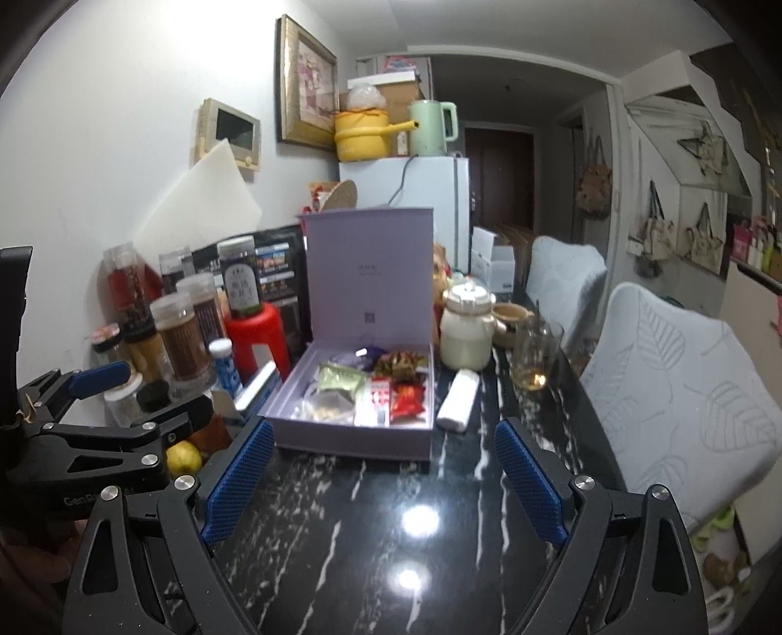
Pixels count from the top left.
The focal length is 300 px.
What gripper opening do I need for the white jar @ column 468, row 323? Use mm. 93 millimeters
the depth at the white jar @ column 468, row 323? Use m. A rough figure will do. 0.49 meters
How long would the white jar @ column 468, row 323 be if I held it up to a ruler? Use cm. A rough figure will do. 16 centimeters
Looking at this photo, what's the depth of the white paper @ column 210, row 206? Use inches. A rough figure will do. 21 inches
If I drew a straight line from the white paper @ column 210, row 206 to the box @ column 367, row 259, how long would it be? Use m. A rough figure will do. 0.37 meters
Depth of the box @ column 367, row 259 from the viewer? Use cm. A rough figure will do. 51 centimeters
